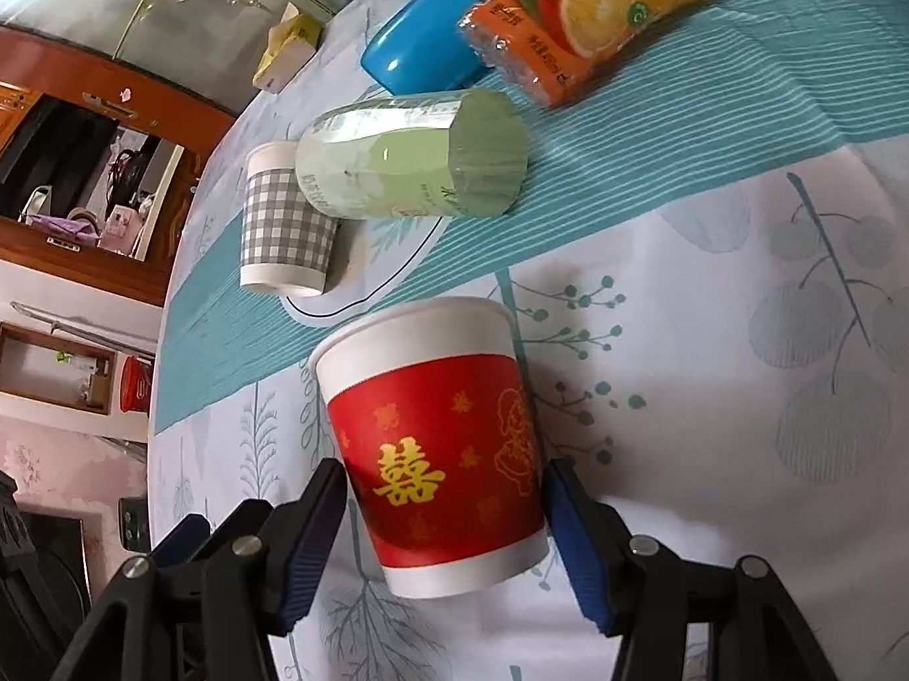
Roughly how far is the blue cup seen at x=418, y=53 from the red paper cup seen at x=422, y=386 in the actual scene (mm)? Approximately 188 millimetres.
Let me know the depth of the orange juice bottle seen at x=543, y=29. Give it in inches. 4.6 inches, roughly.
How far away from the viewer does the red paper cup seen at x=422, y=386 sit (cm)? Around 10.4 centimetres.
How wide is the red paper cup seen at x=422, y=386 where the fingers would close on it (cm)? 5.5 centimetres or so.
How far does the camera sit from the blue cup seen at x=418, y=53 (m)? The camera is 0.174 metres from the blue cup seen at x=418, y=53.
